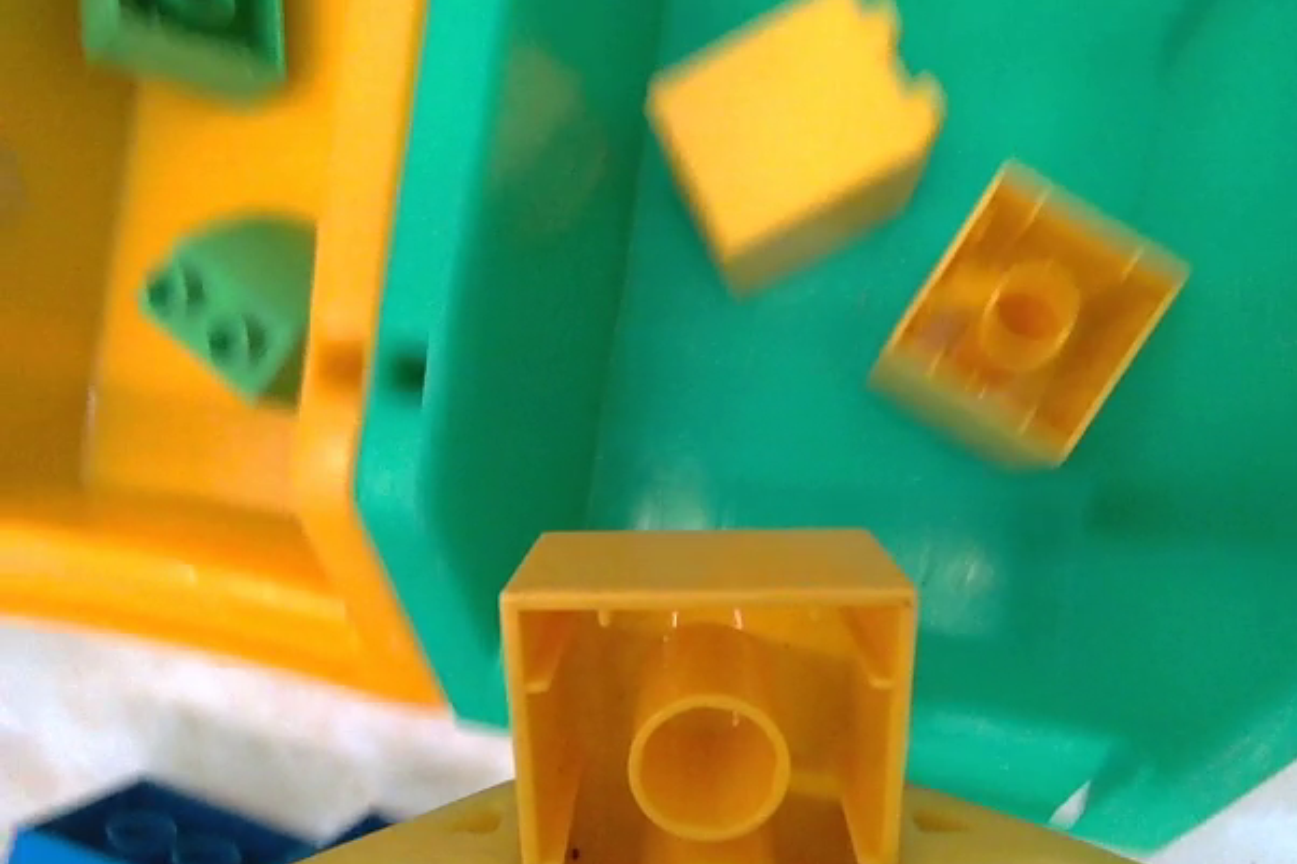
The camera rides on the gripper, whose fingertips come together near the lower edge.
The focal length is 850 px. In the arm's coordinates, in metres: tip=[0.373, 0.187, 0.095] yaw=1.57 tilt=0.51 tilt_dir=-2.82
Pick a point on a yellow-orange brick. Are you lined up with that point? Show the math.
Yellow-orange brick: pixel (707, 625)
Where the gripper would land: (695, 824)
Error right in the picture ≈ 0.004 m
Error up in the picture ≈ 0.024 m
Picture right, in the arm's axes = (cos(yaw), sin(yaw)) = (cos(1.57), sin(1.57)) = (0.001, 1.000)
Picture up, in the arm's axes = (-sin(yaw), cos(yaw)) = (-1.000, 0.001)
Move = error right * picture right + error up * picture up = 0.004 * (0.001, 1.000) + 0.024 * (-1.000, 0.001) = (-0.024, 0.004) m
Target = tip + move = (0.373, 0.187) + (-0.024, 0.004) = (0.349, 0.191) m
Length of the move = sqrt((-0.024)^2 + 0.004^2) = 0.024 m
Lined up (within 0.02 m)? 0.024 >= 0.02, so no
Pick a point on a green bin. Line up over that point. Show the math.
Green bin: pixel (1209, 539)
Where the gripper would land: (695, 824)
Error right in the picture ≈ 0.067 m
Error up in the picture ≈ 0.031 m
Picture right, in the arm's axes = (cos(yaw), sin(yaw)) = (cos(1.57), sin(1.57)) = (0.001, 1.000)
Picture up, in the arm's axes = (-sin(yaw), cos(yaw)) = (-1.000, 0.001)
Move = error right * picture right + error up * picture up = 0.067 * (0.001, 1.000) + 0.031 * (-1.000, 0.001) = (-0.031, 0.067) m
Target = tip + move = (0.373, 0.187) + (-0.031, 0.067) = (0.342, 0.254) m
Length of the move = sqrt((-0.031)^2 + 0.067^2) = 0.074 m
Lined up already (within 0.02 m)? 0.074 >= 0.02, so no
